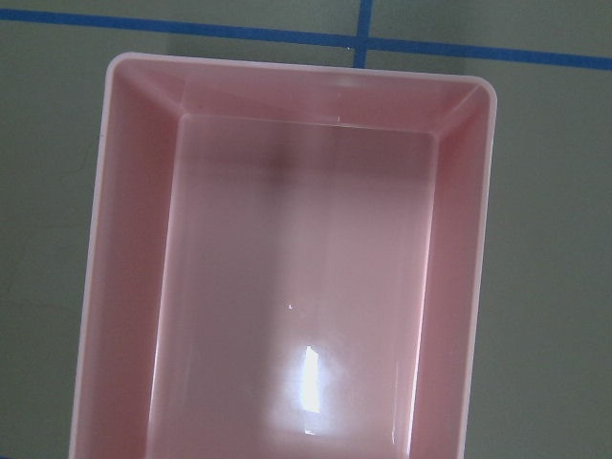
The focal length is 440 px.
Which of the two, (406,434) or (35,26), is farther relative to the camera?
(35,26)

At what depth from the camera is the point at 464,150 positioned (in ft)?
1.00

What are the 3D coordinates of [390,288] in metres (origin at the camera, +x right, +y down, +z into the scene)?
(0.069, 0.050, 0.364)

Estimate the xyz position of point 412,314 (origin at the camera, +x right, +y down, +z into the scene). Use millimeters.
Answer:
(87, 71, 363)

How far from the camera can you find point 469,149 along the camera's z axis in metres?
0.29

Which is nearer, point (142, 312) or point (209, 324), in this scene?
point (142, 312)

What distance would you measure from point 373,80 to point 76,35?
283mm

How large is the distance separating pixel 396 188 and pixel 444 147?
0.05 meters

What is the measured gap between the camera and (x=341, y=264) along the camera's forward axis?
1.205ft

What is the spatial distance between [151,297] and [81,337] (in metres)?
0.08

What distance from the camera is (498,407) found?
0.36 meters

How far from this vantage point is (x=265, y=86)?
1.004ft

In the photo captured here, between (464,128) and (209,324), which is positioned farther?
(209,324)

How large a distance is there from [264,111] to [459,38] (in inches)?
6.81

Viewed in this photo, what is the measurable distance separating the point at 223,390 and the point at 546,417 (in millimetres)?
265

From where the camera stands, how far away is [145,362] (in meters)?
0.36

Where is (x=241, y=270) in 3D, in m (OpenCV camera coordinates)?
(-0.055, 0.036, 0.373)

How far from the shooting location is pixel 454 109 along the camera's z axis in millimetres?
308

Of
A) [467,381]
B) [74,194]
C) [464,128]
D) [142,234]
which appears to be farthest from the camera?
[74,194]

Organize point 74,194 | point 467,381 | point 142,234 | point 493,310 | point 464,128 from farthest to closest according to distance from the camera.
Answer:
point 74,194 → point 493,310 → point 142,234 → point 464,128 → point 467,381

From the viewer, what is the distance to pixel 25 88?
15.53 inches

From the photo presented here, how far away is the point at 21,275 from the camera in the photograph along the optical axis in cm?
39.2

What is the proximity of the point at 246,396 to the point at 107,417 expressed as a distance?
107mm
